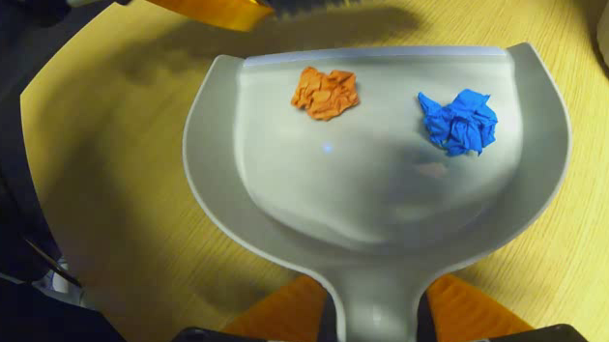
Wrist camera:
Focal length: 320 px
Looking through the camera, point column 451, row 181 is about 14.6 centimeters away.
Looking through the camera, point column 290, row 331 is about 9.3 centimeters away.
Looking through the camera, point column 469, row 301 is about 9.4 centimeters away.
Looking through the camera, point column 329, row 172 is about 16.8 centimeters away.
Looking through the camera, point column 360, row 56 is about 17.2 centimeters away.
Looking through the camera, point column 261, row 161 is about 18.0 centimeters away.
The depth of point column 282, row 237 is 15.1 centimeters.
